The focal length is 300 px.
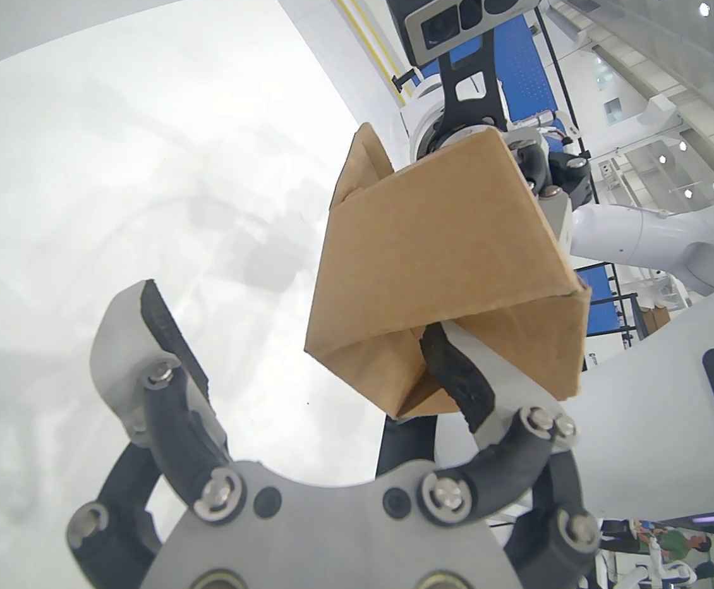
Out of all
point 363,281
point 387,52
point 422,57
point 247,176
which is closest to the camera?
point 363,281

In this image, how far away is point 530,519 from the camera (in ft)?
0.23

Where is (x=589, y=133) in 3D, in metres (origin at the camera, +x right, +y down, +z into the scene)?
(3.627, -2.506, 4.658)

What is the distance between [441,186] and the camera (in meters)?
0.11

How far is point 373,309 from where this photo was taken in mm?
97

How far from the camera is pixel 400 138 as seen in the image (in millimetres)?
2542

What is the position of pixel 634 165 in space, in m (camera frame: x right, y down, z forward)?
(4.265, -1.980, 4.588)

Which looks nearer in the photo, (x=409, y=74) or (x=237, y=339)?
(x=237, y=339)

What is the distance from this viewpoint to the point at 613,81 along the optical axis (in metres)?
4.55

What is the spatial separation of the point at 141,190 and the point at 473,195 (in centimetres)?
29.5

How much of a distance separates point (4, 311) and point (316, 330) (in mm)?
228

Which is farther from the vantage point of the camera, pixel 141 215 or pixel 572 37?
pixel 572 37

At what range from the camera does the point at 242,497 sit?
2.16 inches

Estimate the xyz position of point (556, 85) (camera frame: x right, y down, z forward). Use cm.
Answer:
(177.1, -184.5, 261.4)

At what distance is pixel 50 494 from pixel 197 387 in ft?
0.67

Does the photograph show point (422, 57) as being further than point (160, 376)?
Yes

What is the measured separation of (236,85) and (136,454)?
467mm

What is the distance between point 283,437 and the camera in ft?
1.09

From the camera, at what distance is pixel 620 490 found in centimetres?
38.3

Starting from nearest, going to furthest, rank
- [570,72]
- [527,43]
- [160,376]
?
[160,376]
[527,43]
[570,72]

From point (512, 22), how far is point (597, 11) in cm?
461.2

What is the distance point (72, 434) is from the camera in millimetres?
183
